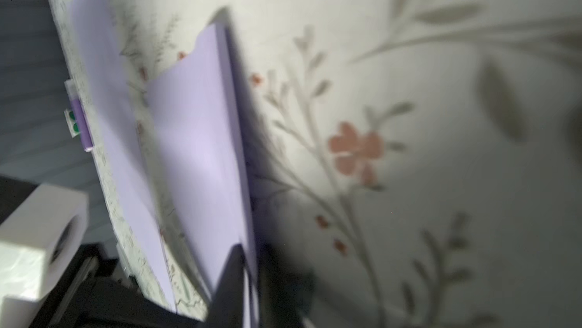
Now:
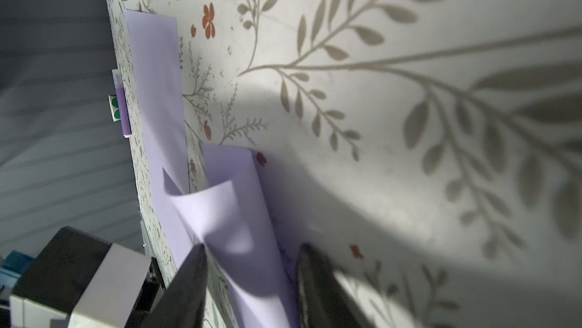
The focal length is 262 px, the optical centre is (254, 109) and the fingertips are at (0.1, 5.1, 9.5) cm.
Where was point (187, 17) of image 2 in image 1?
out of view
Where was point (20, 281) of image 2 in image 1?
out of view
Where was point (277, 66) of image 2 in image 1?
out of view
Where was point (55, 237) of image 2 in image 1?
out of view
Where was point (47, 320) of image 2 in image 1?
out of view
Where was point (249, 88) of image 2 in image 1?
out of view
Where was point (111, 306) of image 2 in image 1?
[36, 232]
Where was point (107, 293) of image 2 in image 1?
[32, 222]
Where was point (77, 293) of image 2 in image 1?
out of view
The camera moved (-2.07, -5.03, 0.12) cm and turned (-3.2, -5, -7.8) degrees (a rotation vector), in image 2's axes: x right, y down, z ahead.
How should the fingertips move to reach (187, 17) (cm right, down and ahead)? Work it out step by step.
In image 1: out of view, so can't triangulate
Estimated depth: about 15.9 cm
Right of the camera: about -4.1 cm
Down from the camera: about -5.2 cm
Offset = (right, down, depth) - fingertips = (-4.1, -5.2, 15.9) - (0.1, 5.1, 9.5) = (-4.2, -10.3, 6.4) cm
If I closed now, would that point be between the fingertips? no
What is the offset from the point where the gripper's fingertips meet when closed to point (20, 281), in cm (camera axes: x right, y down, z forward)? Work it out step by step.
In image 1: out of view, so can't triangulate
Estimated depth: about 10.7 cm
Right of the camera: about -9.6 cm
Down from the camera: about 6.6 cm
Offset = (right, down, depth) - fingertips = (-9.6, 6.6, 10.7) - (0.1, 5.1, 9.5) = (-9.7, 1.5, 1.2) cm
If I closed now, would that point be between the fingertips? no
